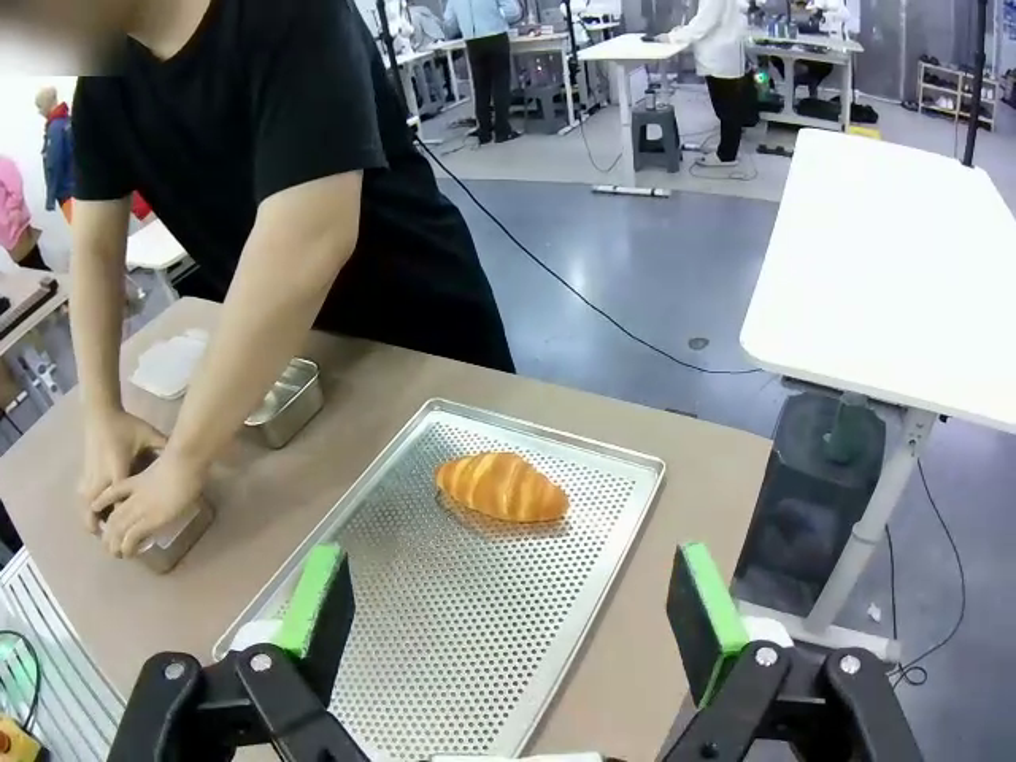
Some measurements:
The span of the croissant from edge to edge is 7 cm.
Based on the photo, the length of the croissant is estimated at 12 cm.
